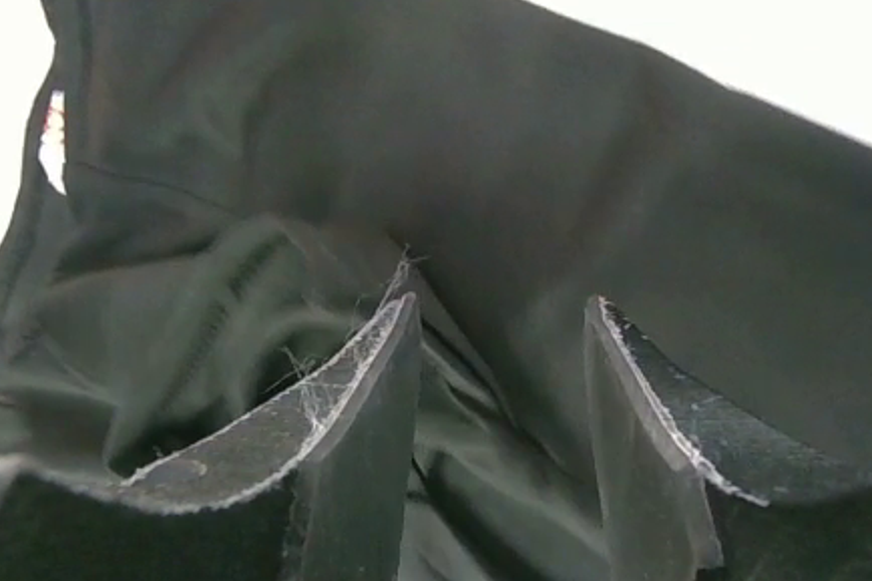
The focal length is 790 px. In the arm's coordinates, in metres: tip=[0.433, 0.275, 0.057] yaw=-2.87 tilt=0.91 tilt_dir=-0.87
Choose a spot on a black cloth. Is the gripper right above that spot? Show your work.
Black cloth: at (276, 79)
Spot straight below the gripper: (570, 295)
Offset right in the image ~ -0.086 m
Offset up in the image ~ 0.053 m
Image right, in the arm's axes = (cos(yaw), sin(yaw)) = (cos(-2.87), sin(-2.87)) = (-0.963, -0.268)
Image up, in the arm's axes = (-sin(yaw), cos(yaw)) = (0.268, -0.963)
Move = offset right * image right + offset up * image up = -0.086 * (-0.963, -0.268) + 0.053 * (0.268, -0.963) = (0.097, -0.028) m
Target = tip + move = (0.433, 0.275) + (0.097, -0.028) = (0.530, 0.247) m
Distance to move = sqrt(0.097**2 + (-0.028)**2) = 0.101 m
Lined up (within 0.02 m)? 0.101 >= 0.02, so no
